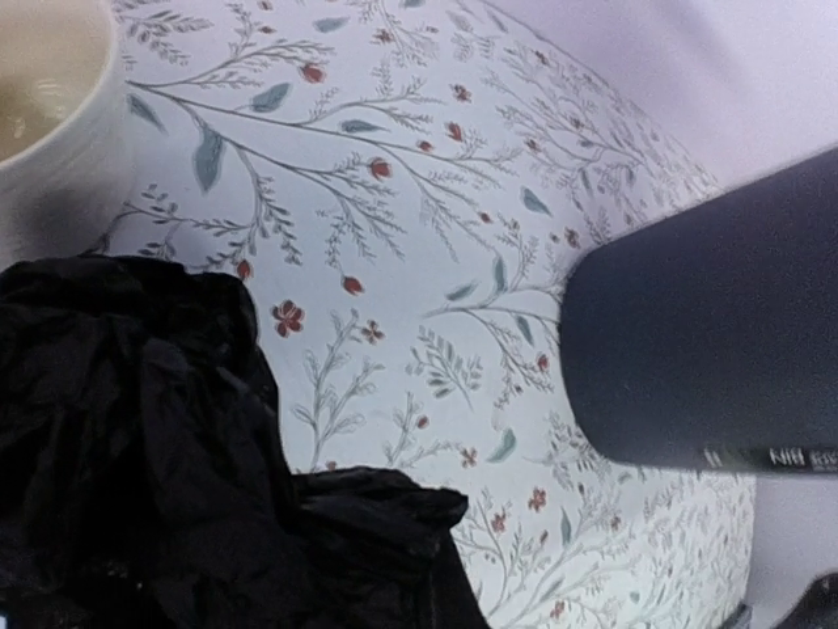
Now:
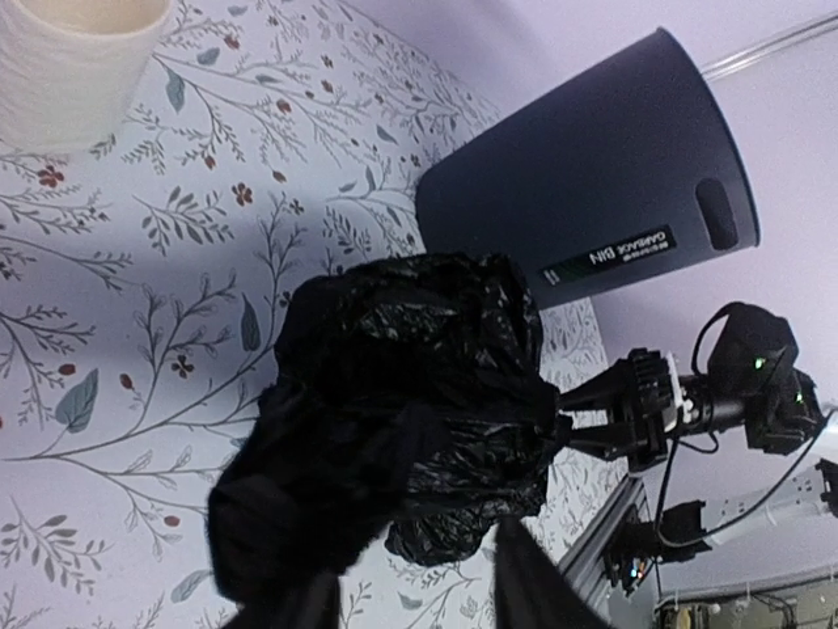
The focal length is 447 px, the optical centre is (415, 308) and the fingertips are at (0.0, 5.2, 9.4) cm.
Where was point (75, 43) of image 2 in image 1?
out of view
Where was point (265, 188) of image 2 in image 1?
[326, 305]
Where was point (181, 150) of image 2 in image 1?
[202, 253]
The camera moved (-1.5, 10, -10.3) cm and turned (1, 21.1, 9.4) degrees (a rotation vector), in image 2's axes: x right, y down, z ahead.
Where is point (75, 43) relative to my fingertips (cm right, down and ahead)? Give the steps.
In image 1: out of view, so can't triangulate
Depth ≈ 12.4 cm
Right of the camera ≈ -14.0 cm
Down from the camera ≈ -10.9 cm
From the fingertips = (right, down, depth) - fingertips = (-14.0, -10.9, 12.4) - (0.0, 5.2, 9.4) = (-14.0, -16.1, 3.0) cm
Between the fingers? no
